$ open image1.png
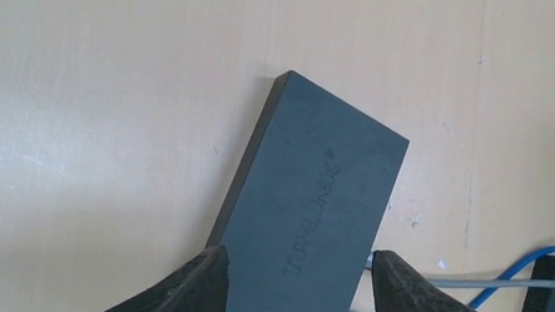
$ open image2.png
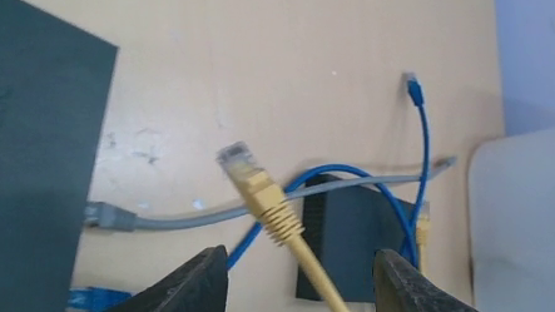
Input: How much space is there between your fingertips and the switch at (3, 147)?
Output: Around 148 millimetres to the switch at (3, 147).
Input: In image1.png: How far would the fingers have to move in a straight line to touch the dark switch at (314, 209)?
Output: 158 millimetres from the fingertips.
